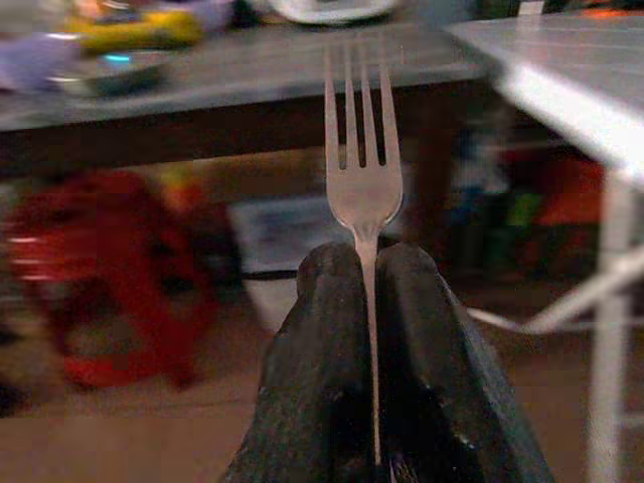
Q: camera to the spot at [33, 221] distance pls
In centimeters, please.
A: 84.5 centimeters
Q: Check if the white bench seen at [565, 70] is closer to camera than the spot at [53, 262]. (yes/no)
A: yes
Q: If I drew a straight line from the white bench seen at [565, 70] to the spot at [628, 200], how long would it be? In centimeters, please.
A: 31.5 centimeters
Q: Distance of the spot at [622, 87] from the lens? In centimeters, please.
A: 36.8 centimeters
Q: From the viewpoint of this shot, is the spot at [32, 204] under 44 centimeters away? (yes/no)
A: no
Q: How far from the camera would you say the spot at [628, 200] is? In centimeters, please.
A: 63.0 centimeters
